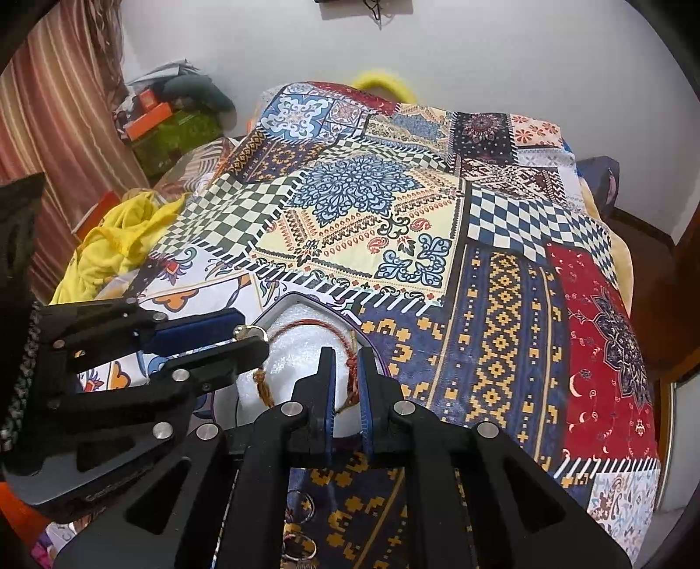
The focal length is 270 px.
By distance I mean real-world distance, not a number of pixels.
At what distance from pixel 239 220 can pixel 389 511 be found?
275 mm

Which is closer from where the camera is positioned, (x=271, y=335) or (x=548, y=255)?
(x=271, y=335)

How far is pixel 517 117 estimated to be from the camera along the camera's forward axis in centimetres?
42.9

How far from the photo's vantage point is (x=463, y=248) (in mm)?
204

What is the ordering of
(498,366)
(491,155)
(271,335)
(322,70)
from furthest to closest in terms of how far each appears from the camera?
(322,70), (491,155), (271,335), (498,366)

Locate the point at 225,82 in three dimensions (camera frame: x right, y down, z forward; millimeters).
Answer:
(-698, -1250, 1156)

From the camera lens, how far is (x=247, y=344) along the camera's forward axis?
0.120 m

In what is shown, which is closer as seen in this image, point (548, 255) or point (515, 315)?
point (515, 315)

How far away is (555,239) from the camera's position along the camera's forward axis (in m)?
0.213

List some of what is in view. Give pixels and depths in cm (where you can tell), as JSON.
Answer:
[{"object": "thread", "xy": [352, 372]}, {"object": "patchwork bedspread", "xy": [393, 210], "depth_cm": 22.7}]

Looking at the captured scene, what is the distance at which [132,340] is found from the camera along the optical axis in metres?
0.108

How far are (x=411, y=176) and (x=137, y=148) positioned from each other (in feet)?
5.720

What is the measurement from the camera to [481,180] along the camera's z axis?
0.389 m

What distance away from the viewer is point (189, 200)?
59.1 cm

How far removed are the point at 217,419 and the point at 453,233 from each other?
0.218 meters

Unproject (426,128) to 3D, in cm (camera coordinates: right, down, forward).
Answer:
(19.4, -36.5, 51.3)

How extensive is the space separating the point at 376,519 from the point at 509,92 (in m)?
1.409

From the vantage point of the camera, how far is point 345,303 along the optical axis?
7.78 inches
